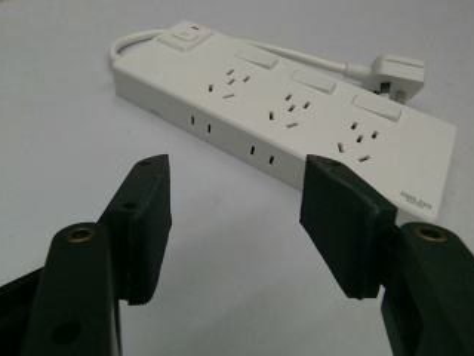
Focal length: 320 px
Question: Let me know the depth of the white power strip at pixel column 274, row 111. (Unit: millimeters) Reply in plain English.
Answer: Relative to the camera, the white power strip at pixel column 274, row 111 sits at a depth of 196 millimeters.

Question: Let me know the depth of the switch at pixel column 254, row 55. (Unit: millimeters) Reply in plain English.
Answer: Relative to the camera, the switch at pixel column 254, row 55 sits at a depth of 232 millimeters.

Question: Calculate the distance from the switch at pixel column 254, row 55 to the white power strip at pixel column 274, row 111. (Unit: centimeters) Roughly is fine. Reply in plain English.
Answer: The distance separating the switch at pixel column 254, row 55 and the white power strip at pixel column 274, row 111 is roughly 6 centimeters.

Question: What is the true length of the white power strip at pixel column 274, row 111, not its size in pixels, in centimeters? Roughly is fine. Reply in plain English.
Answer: The physical length of the white power strip at pixel column 274, row 111 comes to roughly 21 centimeters.

